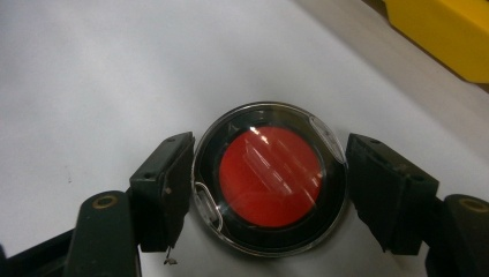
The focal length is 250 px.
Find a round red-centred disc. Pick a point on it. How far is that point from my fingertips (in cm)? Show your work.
Where the fingertips would meet: pixel (263, 152), depth: about 11.2 cm
Round red-centred disc: pixel (270, 176), depth: about 8.4 cm
Ahead = object depth - fingertip depth = 8.4 - 11.2 = -2.8 cm
Right of the fingertips: about 0.0 cm
Down from the fingertips: about 0.6 cm
Distance = sqrt(ahead^2 + right^2 + down^2) = sqrt((-2.8)^2 + 0.0^2 + 0.6^2) = 2.9 cm
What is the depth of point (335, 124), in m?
0.114
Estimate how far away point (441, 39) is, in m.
0.120
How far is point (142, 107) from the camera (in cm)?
11.9
